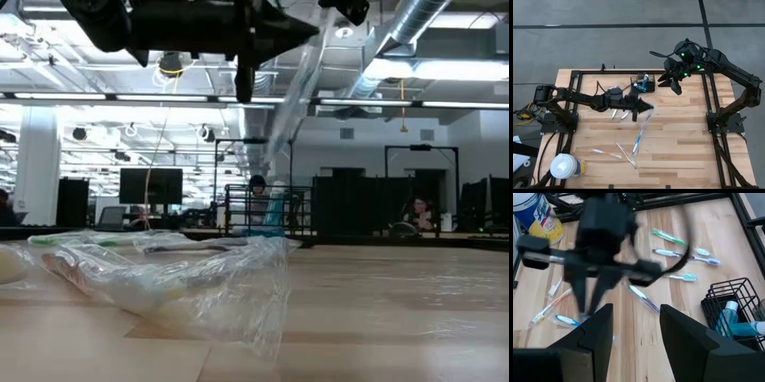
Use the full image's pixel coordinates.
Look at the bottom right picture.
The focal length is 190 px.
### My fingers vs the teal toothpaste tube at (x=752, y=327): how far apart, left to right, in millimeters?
Probably 226 mm right.

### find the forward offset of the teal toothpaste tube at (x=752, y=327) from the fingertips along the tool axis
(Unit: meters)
The teal toothpaste tube at (x=752, y=327): 0.180 m.

